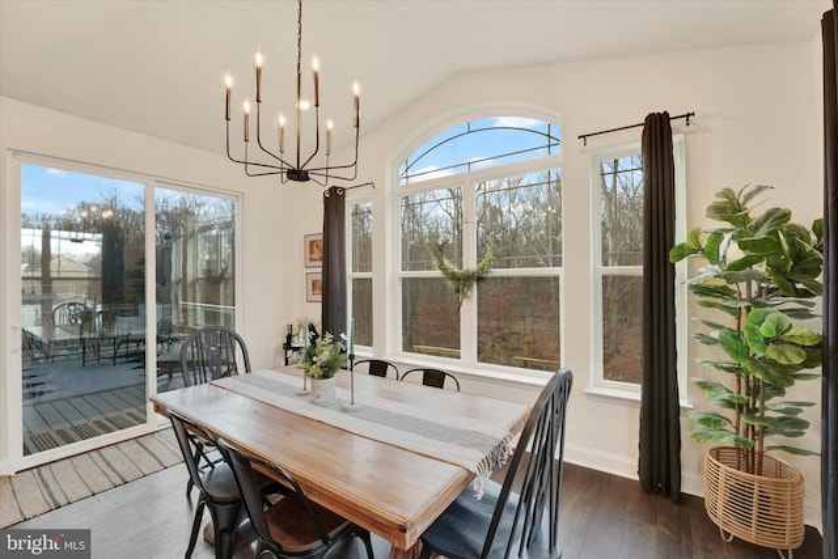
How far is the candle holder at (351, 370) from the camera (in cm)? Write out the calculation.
Opposite edges: (350, 354), (350, 412)
Physical span ≈ 29.4 cm
Span in pixels = 412 − 354 = 58 px
Focal length ≈ 380 px
Distance from the camera = focal length × physical span / span in pixels = 380 × 29.4 / 58 = 192.6 cm
